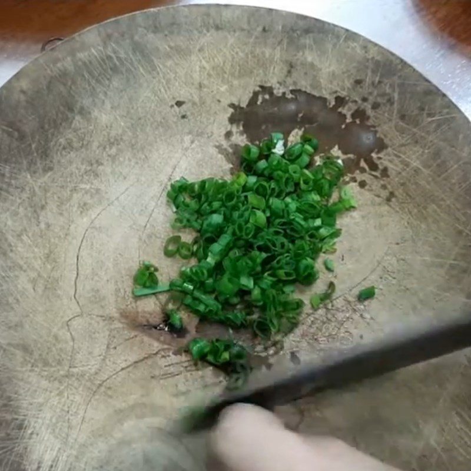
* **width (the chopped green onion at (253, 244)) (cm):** 14.1
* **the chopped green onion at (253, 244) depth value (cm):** 69.7
